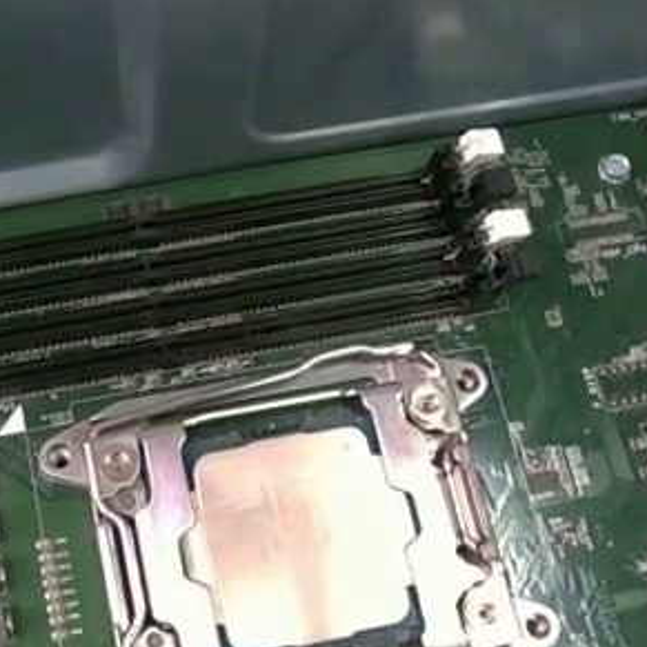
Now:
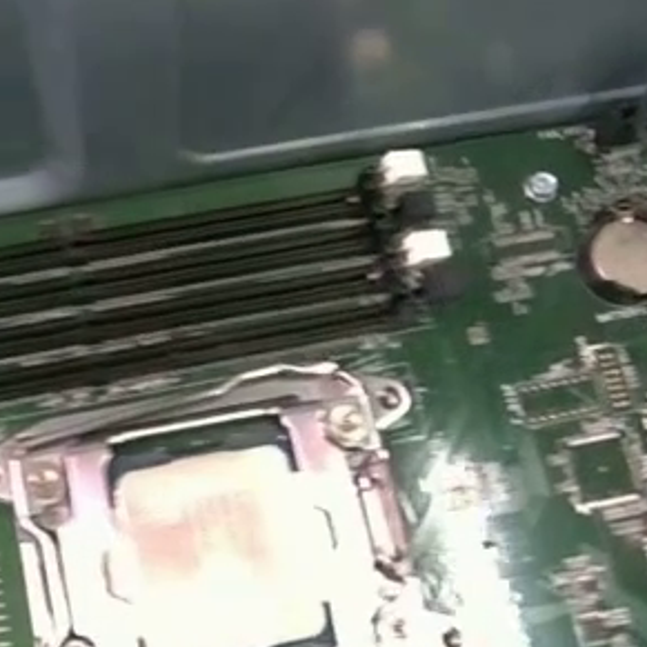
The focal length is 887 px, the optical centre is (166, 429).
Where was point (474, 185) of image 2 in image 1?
[546, 167]
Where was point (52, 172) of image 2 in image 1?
[121, 153]
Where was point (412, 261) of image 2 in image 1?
[492, 239]
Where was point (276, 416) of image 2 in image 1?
[355, 398]
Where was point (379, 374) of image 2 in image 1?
[455, 357]
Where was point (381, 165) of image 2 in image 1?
[458, 144]
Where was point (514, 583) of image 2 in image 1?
[600, 569]
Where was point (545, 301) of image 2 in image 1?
[622, 284]
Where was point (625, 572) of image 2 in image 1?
out of view
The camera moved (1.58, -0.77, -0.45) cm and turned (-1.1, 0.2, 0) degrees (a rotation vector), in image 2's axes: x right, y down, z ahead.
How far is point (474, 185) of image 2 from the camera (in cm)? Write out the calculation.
In image 1: (546, 167)
Lens distortion: small
Corrected for the turn = (546, 167) rotated by (1.1, -0.2, 0) degrees = (545, 149)
Parallax in x = 545 - 474 = 71 px
Pixels from centre = 545 - 166 = 379 px
Depth = (focal length * move right - pixels from centre * move ahead) / parallax = (887 * 1.58 - 379 * (-0.45)) / 71 = (1401.46 - (-170.55)) / 71 = 1572.01 / 71 = 22.1 cm
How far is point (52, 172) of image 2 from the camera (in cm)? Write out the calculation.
In image 1: (121, 153)
Lens distortion: small
Corrected for the turn = (121, 153) rotated by (1.1, -0.2, 0) degrees = (118, 134)
Parallax in x = 118 - 52 = 66 px
Pixels from centre = 118 - 166 = -48 px
Depth = (focal length * move right - pixels from centre * move ahead) / parallax = (887 * 1.58 - (-48) * (-0.45)) / 66 = (1401.46 - 21.6) / 66 = 1379.86 / 66 = 20.9 cm
